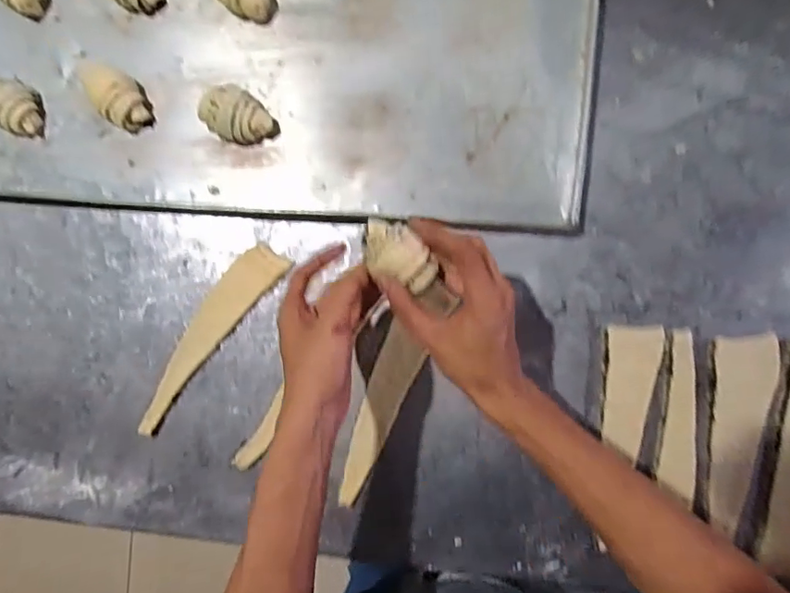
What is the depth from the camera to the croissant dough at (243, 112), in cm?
54.9
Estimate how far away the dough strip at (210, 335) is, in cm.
56.8
